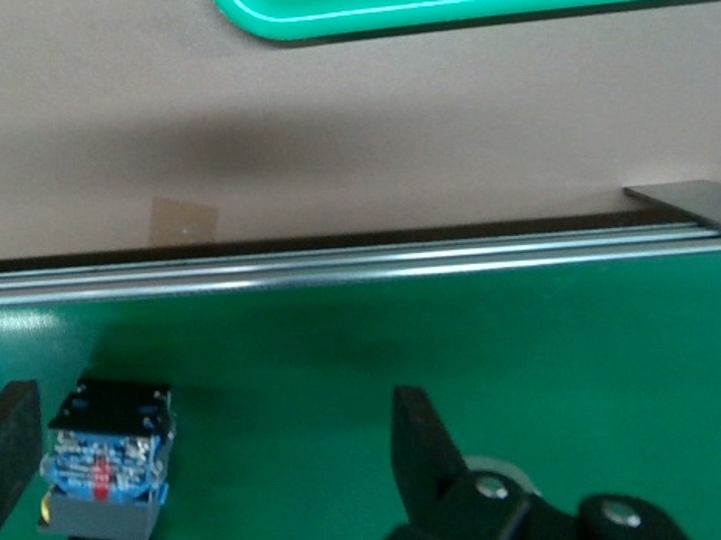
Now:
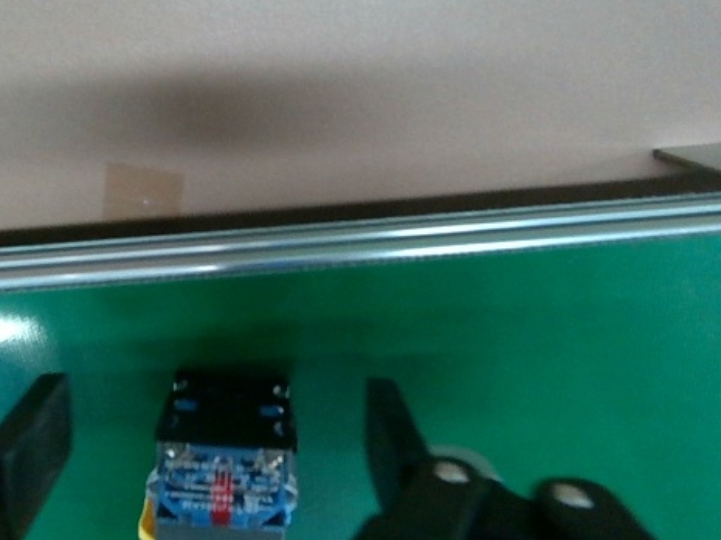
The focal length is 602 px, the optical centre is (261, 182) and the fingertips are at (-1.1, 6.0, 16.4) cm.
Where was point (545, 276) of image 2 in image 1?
[533, 290]
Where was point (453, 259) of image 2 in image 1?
[451, 277]
